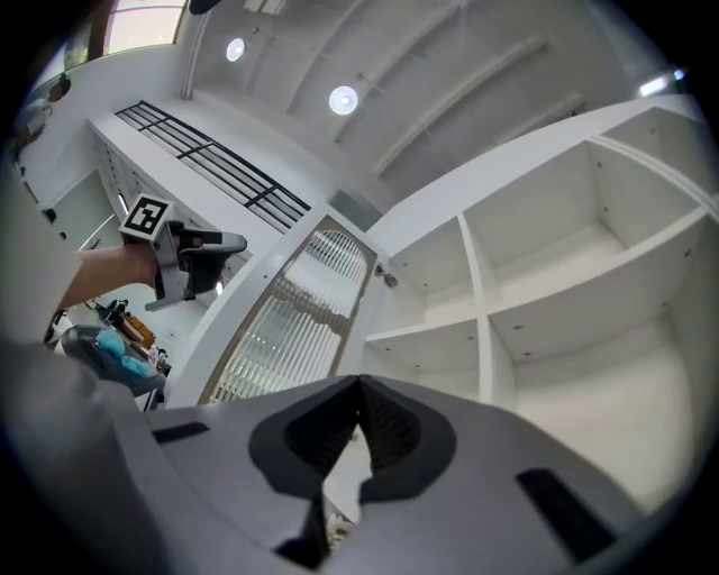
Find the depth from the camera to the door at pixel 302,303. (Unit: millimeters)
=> 342 mm
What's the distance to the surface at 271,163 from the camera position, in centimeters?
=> 221.9 cm
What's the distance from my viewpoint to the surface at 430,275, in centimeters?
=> 58.0 cm
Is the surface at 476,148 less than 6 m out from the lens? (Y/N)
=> Y
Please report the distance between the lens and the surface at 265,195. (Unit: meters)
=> 2.030 m
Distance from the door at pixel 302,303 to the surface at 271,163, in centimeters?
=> 312.5 cm
